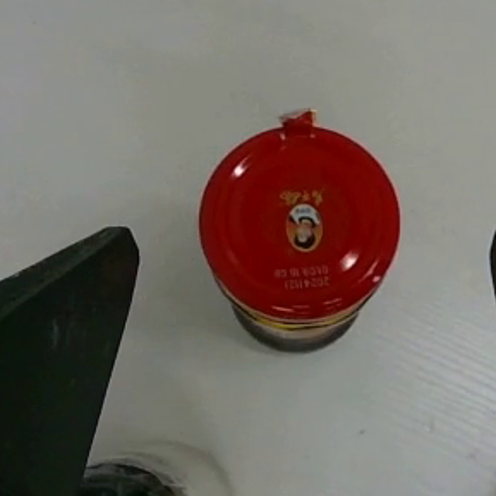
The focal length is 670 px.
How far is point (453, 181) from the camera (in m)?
0.369
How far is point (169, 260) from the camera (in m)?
0.345
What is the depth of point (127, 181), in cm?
35.8
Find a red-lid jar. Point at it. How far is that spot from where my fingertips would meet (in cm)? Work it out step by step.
Where the fingertips would meet: pixel (311, 243), depth ≈ 14.9 cm
Red-lid jar: pixel (297, 206), depth ≈ 21.8 cm
Ahead = object depth - fingertip depth = 21.8 - 14.9 = 6.9 cm
Right of the fingertips ≈ -0.6 cm
Down from the fingertips ≈ -0.4 cm
Total distance = sqrt(ahead^2 + right^2 + down^2) = sqrt(6.9^2 + (-0.6)^2 + (-0.4)^2) = 6.9 cm
